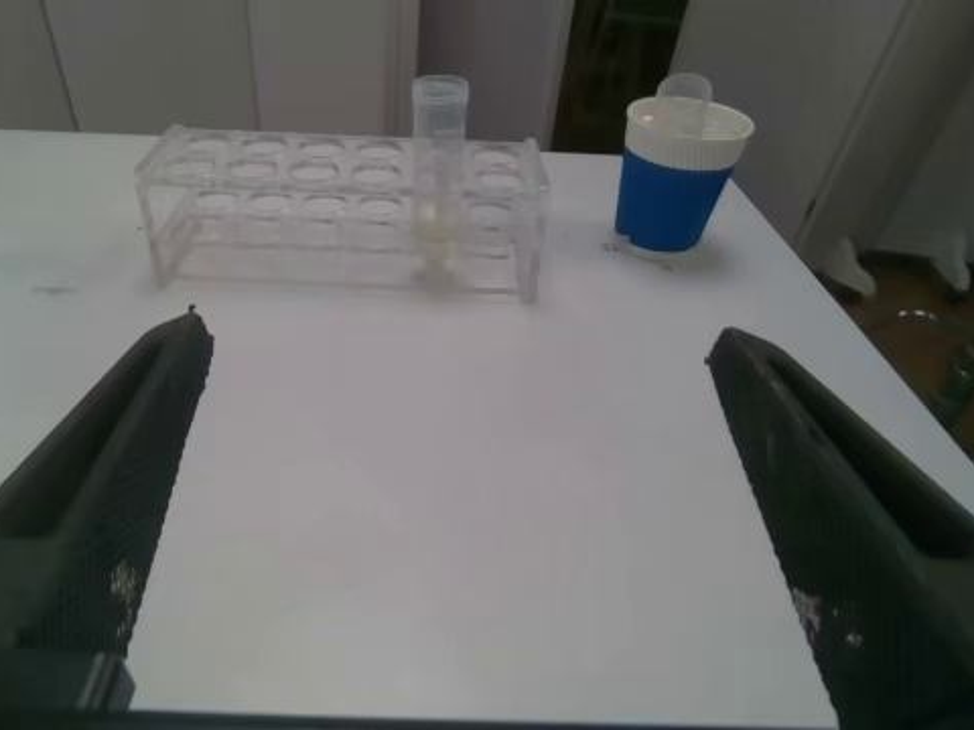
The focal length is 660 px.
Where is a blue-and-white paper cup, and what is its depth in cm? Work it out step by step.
Position in the image: (678, 163)
Opposite edges: (676, 251), (693, 100)
Apparent size = √((693 − 676)² + (251 − 100)²) = 152 px
Real size ≈ 9.7 cm
Distance from the camera = focal length × real size / apparent size = 660 × 9.7 / 152 = 42.1 cm
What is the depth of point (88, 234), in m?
0.47
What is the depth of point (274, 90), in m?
1.29
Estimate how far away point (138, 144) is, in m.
0.59
